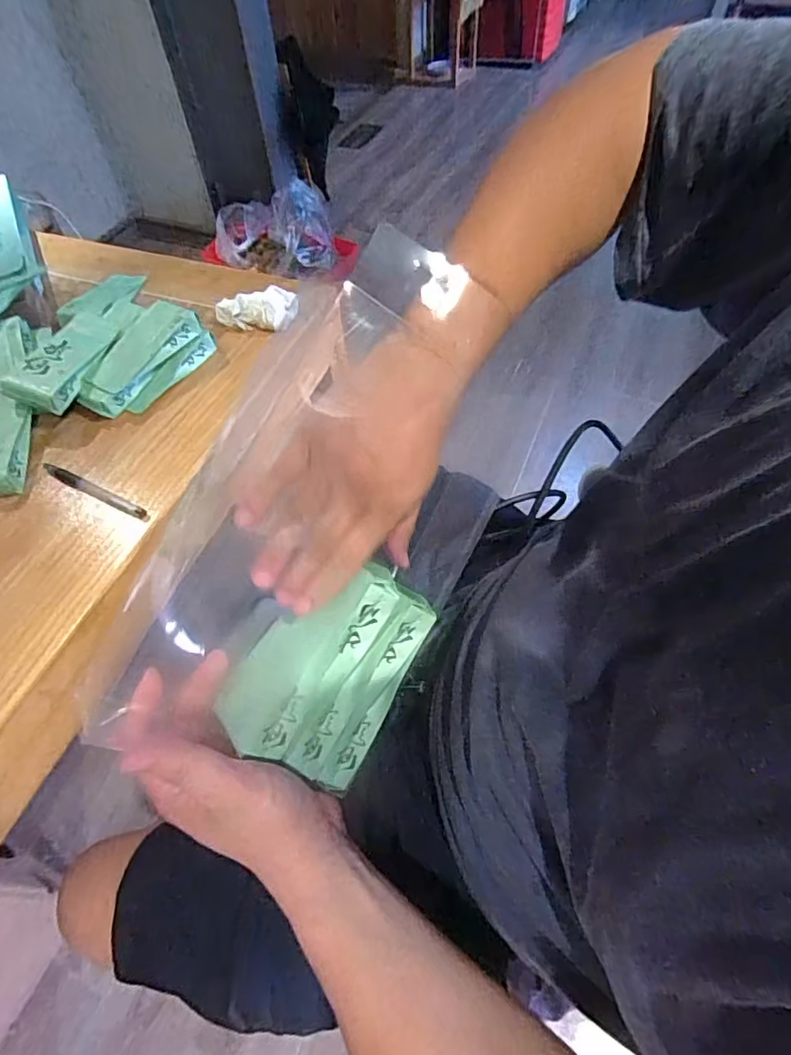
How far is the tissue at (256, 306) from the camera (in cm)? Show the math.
Edge pixels: (214, 308), (297, 308)
Actual size across the line of sight ≈ 10.2 cm
Size in the image = 297 - 214 = 83 px
Focal length ≈ 540 px
Distance = focal length · actual size / size in the image = 540 · 10.2 / 83 = 66.4 cm
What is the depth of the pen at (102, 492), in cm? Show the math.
Edge pixels: (43, 466), (149, 516)
Actual size across the line of sight ≈ 11.5 cm
Size in the image = √((149 - 43)² + (516 - 466)²) = 117 px
Distance = focal length · actual size / size in the image = 540 · 11.5 / 117 = 53.1 cm
